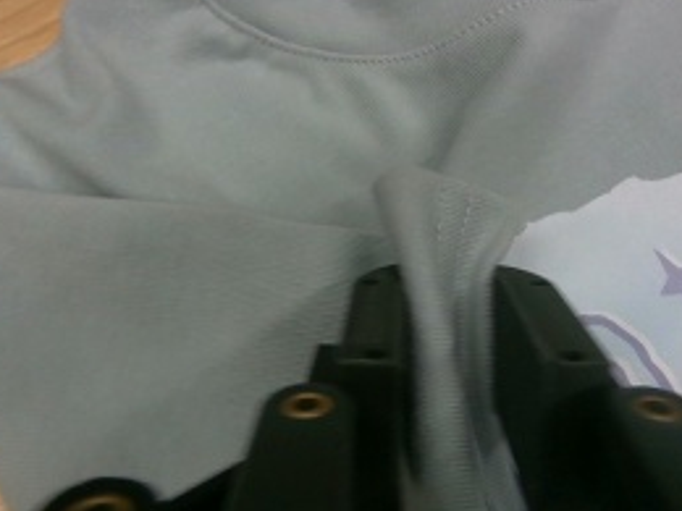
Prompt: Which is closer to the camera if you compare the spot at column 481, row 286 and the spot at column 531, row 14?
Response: the spot at column 481, row 286

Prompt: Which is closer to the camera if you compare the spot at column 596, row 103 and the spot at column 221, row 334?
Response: the spot at column 221, row 334

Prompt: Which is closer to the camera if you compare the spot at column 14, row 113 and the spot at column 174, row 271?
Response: the spot at column 174, row 271

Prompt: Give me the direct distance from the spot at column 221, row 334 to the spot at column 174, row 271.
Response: approximately 1.4 cm

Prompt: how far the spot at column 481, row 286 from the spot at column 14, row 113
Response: approximately 11.1 cm

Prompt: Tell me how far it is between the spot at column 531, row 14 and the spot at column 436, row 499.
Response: approximately 10.4 cm

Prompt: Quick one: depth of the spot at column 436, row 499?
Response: approximately 7.8 cm

